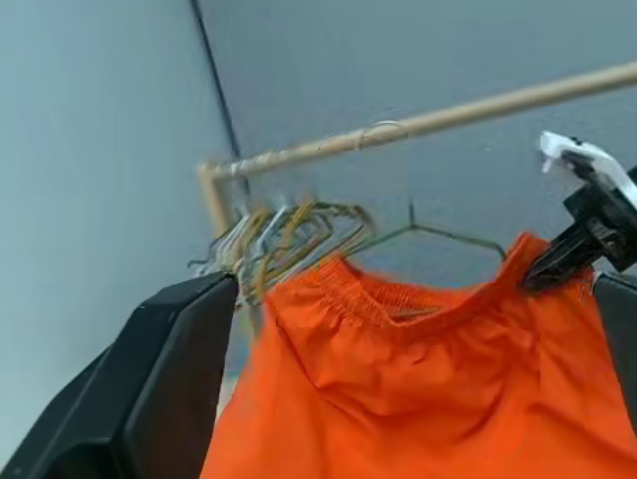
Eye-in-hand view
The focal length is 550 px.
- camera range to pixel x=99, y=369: 72 millimeters
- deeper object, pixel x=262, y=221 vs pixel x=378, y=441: Pixel x=262, y=221
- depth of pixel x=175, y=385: 75 millimeters
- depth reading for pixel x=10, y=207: 758 millimeters
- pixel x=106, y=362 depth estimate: 73 millimeters
